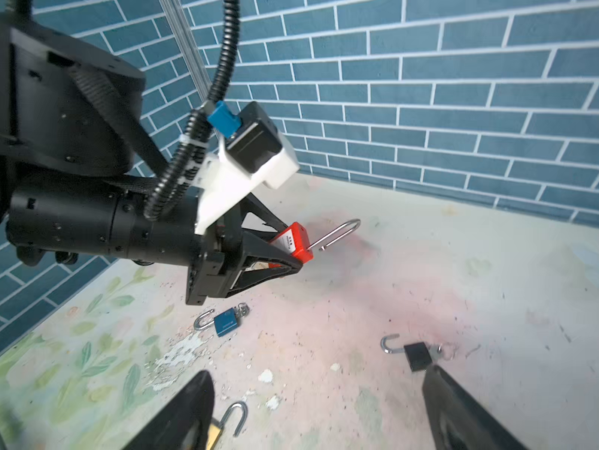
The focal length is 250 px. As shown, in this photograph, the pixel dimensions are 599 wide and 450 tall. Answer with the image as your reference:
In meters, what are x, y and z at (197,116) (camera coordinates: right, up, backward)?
(-0.061, 0.061, -0.160)

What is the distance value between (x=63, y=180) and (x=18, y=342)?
1.872ft

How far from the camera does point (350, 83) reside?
54.2 cm

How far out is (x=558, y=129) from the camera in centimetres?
38.9

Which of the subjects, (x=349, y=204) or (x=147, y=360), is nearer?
(x=147, y=360)

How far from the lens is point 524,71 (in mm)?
376

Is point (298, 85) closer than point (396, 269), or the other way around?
point (396, 269)

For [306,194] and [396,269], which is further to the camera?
[306,194]

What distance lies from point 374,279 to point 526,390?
0.23m

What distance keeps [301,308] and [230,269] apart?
25.1 cm

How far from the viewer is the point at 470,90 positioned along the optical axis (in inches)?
16.86

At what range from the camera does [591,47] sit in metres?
0.33

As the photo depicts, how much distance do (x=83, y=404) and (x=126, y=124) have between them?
45.1 cm

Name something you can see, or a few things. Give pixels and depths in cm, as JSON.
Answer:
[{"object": "table", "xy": [456, 272], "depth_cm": 40.8}]

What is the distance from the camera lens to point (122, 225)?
181mm

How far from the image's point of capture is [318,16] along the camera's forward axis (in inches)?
19.77

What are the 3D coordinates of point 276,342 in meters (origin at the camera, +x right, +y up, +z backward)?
(-0.034, -0.174, -0.393)

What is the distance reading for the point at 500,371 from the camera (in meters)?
0.30
